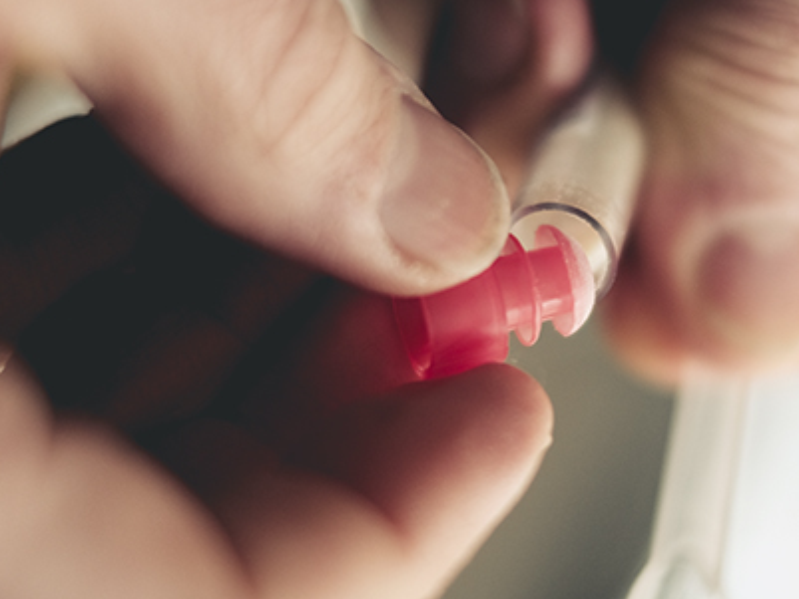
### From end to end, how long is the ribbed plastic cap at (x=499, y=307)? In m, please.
0.017 m

